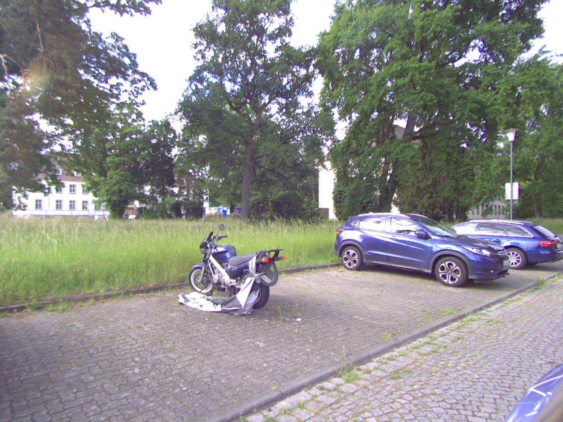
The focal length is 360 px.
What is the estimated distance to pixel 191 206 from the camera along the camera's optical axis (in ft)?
154

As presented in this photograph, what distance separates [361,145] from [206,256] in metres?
29.6

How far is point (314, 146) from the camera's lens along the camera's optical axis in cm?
2341

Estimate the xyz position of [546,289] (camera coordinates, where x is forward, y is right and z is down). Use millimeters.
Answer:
(8622, 5857, 1666)

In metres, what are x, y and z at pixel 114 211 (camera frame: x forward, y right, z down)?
(49.24, -23.45, 0.01)

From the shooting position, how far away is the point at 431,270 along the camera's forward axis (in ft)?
29.0

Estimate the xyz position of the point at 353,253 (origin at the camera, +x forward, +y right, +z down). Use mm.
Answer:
(10292, 1993, 1150)

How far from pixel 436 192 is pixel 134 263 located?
149ft

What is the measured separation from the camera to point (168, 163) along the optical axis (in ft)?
164

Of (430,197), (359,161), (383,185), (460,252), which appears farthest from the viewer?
(430,197)

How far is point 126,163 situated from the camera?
4538cm

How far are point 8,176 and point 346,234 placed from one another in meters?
16.6

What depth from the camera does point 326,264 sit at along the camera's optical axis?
1063cm

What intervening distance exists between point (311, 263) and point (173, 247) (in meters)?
3.94

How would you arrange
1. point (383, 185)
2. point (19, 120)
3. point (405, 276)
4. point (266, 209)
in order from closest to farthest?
point (405, 276) → point (19, 120) → point (383, 185) → point (266, 209)

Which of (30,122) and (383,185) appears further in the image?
(383,185)

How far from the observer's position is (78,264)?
656 centimetres

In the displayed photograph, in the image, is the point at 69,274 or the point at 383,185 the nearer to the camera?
the point at 69,274

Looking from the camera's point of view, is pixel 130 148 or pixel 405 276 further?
pixel 130 148

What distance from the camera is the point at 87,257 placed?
6938 millimetres

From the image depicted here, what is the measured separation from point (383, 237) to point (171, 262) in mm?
5408

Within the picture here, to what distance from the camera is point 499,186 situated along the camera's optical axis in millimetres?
55285

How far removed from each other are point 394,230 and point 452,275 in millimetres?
1749
